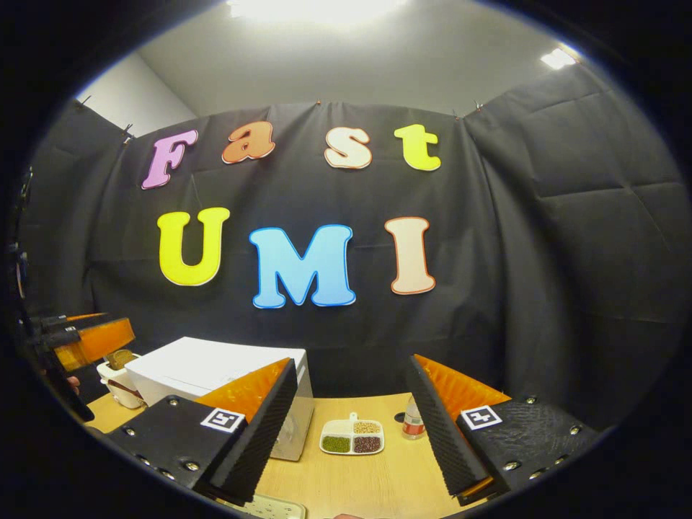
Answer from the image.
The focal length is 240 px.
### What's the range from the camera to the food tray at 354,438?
15.8 in

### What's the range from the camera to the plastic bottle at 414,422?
14.5 in

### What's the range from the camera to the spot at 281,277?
27.9 in

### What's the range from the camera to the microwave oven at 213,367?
15.3 in

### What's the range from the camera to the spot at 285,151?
29.4 in

